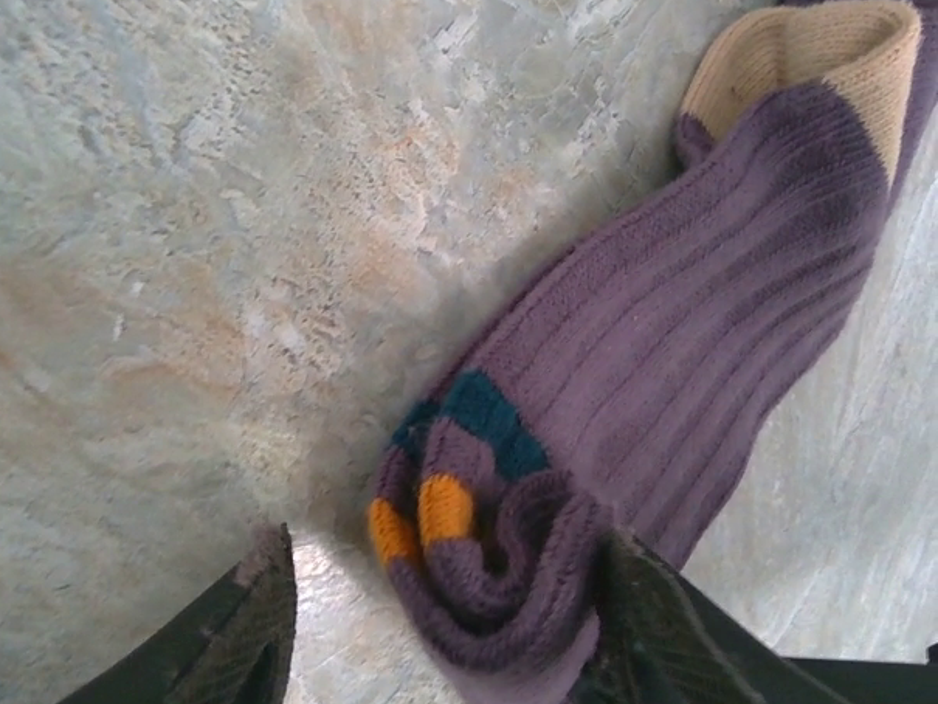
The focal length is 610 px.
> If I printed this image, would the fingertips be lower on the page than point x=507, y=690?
No.
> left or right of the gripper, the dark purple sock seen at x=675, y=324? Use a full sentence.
Measured against the claw, the dark purple sock seen at x=675, y=324 lies right.
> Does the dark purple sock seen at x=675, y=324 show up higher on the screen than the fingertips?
Yes.
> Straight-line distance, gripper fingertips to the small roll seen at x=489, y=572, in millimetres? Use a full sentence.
The distance from the fingertips to the small roll seen at x=489, y=572 is 6 millimetres.
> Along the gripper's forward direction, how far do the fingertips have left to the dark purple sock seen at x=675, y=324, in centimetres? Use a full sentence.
The remaining forward travel before the fingers are even with the dark purple sock seen at x=675, y=324 is 5.0 centimetres.
